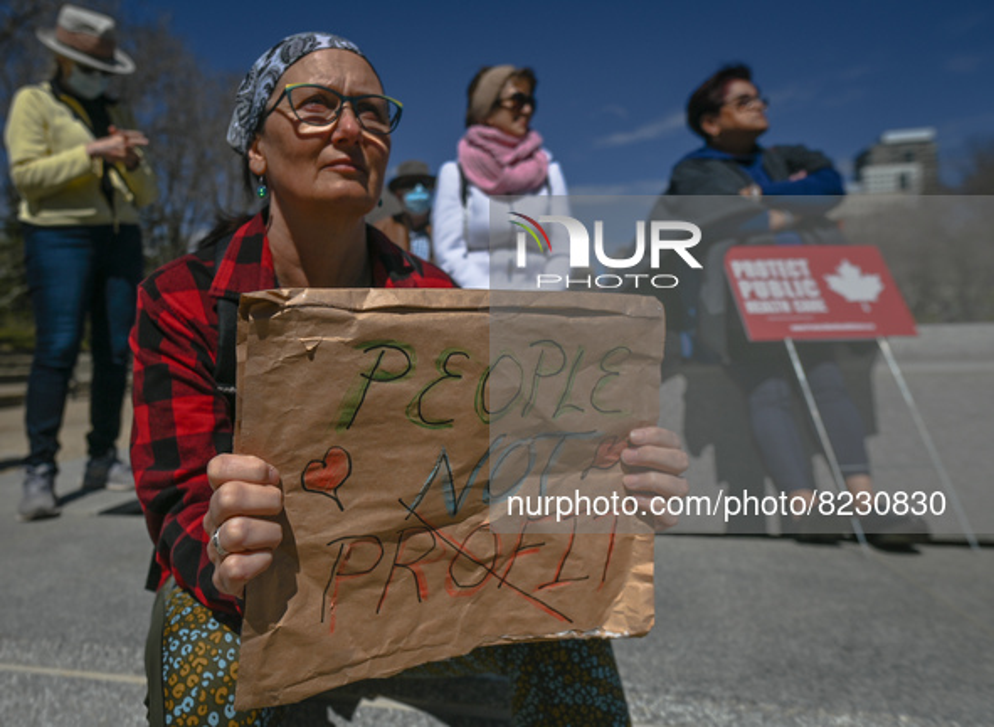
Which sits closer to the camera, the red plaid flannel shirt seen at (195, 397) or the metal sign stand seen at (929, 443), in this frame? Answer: the red plaid flannel shirt
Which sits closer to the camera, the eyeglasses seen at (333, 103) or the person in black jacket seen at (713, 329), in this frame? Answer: the eyeglasses
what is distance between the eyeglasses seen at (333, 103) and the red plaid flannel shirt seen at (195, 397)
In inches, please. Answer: 16 inches
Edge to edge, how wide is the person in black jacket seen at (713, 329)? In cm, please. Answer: 41 centimetres
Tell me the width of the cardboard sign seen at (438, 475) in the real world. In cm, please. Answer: 49 centimetres
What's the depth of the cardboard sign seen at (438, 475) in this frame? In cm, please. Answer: 98 centimetres
